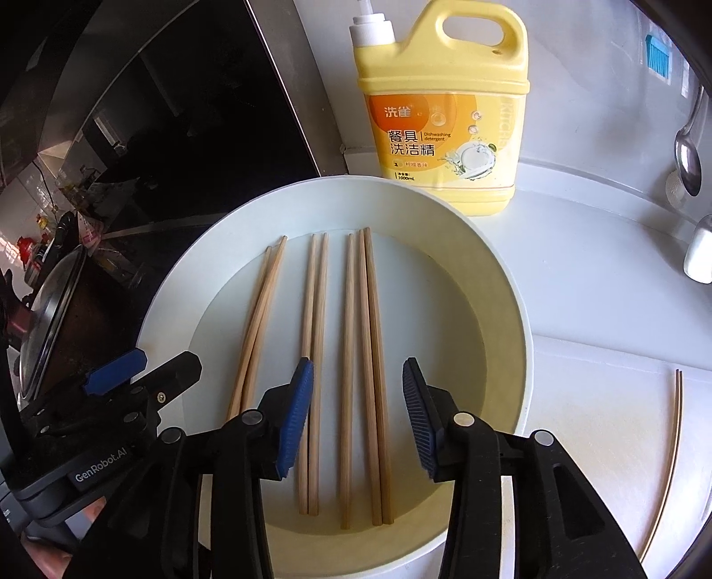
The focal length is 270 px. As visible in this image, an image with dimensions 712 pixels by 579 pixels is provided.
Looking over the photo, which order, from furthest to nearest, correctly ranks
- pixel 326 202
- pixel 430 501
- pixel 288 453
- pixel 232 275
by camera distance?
1. pixel 232 275
2. pixel 326 202
3. pixel 430 501
4. pixel 288 453

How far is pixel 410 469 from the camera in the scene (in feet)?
0.487

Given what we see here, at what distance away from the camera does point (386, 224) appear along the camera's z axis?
0.232m

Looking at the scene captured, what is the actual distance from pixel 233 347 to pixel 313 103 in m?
0.254

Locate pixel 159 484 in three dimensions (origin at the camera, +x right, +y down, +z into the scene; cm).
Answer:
(-5.1, 4.7, 4.5)

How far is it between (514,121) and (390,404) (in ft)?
0.779

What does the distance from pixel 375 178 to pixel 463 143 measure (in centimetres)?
8.2

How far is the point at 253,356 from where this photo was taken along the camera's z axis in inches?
8.24

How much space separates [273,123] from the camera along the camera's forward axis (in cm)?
21.6

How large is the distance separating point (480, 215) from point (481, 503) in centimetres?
27.8

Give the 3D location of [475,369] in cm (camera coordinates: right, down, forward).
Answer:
(8.1, 4.5, 17.2)

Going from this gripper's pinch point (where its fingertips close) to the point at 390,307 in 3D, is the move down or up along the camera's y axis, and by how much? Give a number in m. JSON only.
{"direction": "up", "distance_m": 0.034}

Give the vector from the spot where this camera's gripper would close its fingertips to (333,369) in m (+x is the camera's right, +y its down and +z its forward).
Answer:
(-0.018, 0.010, 0.064)

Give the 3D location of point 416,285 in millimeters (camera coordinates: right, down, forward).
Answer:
(46, -15, 212)

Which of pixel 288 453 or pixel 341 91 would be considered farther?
pixel 341 91

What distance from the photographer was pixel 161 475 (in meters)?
0.048

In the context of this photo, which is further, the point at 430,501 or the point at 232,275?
the point at 232,275

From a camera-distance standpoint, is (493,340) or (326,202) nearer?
(493,340)

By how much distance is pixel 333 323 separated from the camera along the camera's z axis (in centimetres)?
21.1

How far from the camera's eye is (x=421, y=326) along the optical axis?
7.69 inches

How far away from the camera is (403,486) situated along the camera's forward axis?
144 mm

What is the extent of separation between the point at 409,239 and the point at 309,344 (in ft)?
0.393

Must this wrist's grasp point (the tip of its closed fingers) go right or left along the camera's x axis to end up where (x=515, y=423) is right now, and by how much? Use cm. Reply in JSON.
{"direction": "right", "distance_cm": 7.2}

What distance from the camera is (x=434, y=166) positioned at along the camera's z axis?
213 millimetres

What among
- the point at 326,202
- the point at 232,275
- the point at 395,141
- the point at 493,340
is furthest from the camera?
the point at 232,275

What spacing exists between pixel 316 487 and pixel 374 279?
162 millimetres

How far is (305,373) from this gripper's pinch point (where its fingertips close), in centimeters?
3.4
